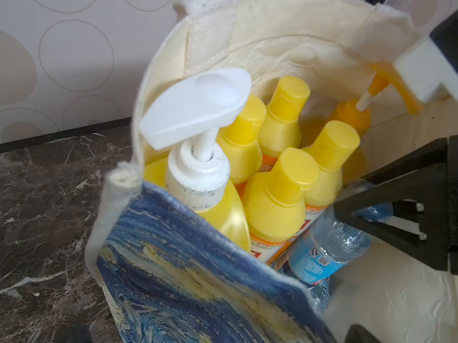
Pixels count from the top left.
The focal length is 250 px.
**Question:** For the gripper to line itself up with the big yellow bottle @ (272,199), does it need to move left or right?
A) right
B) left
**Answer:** A

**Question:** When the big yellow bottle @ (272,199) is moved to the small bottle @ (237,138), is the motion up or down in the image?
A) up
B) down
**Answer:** A

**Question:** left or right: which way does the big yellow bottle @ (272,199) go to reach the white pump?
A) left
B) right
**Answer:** A

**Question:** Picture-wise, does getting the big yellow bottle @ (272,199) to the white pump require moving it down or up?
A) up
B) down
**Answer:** A

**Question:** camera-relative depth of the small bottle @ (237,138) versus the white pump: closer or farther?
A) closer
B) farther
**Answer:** B

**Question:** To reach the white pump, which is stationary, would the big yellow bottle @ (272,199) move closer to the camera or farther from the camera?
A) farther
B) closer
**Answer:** B

